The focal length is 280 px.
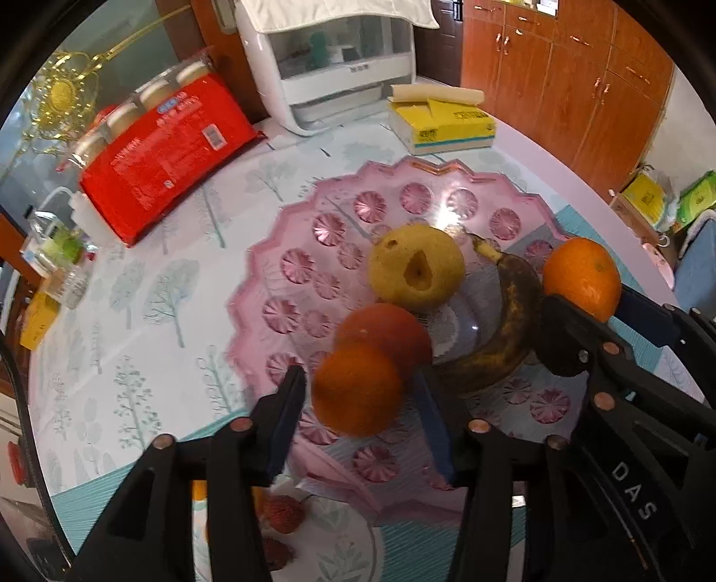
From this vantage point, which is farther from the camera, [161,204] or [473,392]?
[161,204]

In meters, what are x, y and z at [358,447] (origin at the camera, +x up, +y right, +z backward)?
(-0.085, 0.001, -0.147)

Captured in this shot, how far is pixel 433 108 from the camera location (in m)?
0.284

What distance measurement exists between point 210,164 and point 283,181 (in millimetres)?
142

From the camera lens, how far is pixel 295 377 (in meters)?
0.107

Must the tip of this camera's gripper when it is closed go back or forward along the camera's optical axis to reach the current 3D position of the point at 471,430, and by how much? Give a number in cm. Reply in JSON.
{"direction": "back", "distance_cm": 5.8}

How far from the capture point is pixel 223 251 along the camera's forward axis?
11.50 inches

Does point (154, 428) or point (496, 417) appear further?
point (154, 428)

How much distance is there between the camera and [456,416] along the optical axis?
0.266 feet

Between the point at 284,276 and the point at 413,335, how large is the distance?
107mm

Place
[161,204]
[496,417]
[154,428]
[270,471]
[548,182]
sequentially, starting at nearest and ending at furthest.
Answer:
[270,471]
[496,417]
[154,428]
[548,182]
[161,204]

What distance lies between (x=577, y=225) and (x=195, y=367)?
0.465 meters

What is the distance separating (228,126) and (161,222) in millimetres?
186

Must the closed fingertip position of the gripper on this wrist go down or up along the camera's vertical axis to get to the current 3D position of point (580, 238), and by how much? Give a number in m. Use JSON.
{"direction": "up", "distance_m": 0.066}

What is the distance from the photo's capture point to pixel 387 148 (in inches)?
13.52

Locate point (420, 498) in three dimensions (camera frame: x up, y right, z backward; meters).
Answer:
(-0.103, 0.034, -0.117)

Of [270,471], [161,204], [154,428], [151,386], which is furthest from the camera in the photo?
[161,204]

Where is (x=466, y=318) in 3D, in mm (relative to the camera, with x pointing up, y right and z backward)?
(-12, 93, -219)

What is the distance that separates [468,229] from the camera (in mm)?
228

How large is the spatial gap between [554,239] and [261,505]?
1.029 feet

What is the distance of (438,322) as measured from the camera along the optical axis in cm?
22.0

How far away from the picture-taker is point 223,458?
6.0 centimetres

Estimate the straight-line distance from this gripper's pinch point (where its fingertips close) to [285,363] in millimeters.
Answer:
68

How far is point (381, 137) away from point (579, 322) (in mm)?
380

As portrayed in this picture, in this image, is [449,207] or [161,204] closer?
[449,207]

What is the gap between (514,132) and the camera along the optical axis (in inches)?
13.86

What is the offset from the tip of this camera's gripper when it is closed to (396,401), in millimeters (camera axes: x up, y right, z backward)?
(-16, 21, -6)
